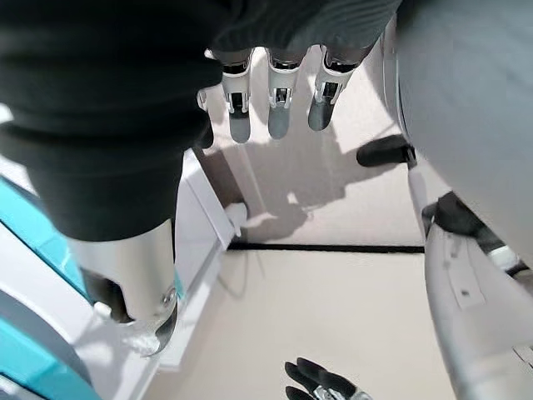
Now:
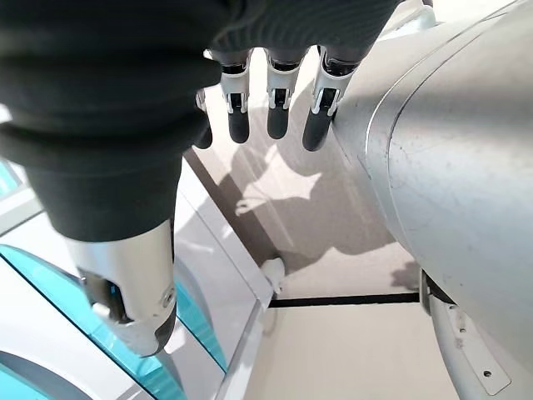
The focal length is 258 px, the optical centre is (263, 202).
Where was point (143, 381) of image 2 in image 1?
hidden
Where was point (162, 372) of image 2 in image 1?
hidden
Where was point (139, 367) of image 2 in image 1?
hidden
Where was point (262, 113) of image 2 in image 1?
hidden
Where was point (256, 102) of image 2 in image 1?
hidden
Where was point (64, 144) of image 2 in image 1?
on the gripper
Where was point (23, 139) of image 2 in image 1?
on the gripper
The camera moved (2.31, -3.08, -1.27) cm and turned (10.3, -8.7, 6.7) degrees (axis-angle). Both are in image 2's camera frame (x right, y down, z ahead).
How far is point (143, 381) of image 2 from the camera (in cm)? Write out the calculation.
In image 1: hidden, so can't triangulate
Depth ~ 44.6 cm
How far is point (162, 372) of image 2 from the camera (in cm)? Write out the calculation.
In image 1: hidden, so can't triangulate
Depth ~ 47.7 cm
